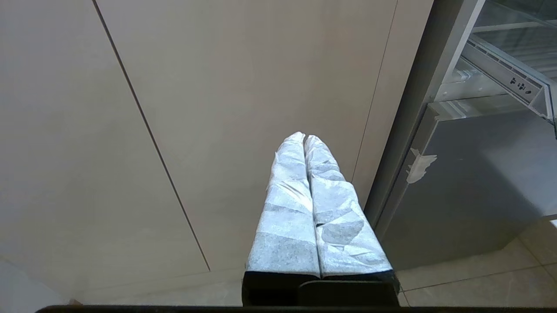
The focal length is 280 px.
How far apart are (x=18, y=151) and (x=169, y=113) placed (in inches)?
11.60

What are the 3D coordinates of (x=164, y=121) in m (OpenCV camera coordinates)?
(-0.216, -0.067, 0.546)

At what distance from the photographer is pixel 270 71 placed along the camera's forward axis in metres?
0.506

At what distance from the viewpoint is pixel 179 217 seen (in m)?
0.777

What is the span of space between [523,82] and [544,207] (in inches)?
28.93

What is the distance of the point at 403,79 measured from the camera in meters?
0.572

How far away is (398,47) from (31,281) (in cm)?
120.3

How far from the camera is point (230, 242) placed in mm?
921

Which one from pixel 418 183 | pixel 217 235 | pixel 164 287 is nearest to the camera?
pixel 418 183

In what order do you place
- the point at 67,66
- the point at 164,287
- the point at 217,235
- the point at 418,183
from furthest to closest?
1. the point at 164,287
2. the point at 217,235
3. the point at 418,183
4. the point at 67,66

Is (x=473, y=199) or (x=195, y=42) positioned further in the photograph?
(x=473, y=199)

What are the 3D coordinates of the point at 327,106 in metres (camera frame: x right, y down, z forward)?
(0.103, -0.104, 0.587)

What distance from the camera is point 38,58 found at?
0.428 meters

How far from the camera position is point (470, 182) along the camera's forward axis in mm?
731

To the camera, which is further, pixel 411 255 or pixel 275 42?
pixel 411 255

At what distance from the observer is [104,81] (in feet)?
1.535

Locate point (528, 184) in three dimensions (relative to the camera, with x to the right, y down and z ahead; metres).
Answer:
(0.708, 0.078, 0.797)

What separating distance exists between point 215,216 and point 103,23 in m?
0.535

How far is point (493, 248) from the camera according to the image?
113.3 cm

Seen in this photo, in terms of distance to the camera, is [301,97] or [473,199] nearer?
[301,97]

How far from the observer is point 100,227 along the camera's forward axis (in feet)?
2.467

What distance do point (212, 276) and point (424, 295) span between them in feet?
2.636

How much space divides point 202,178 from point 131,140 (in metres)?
0.179
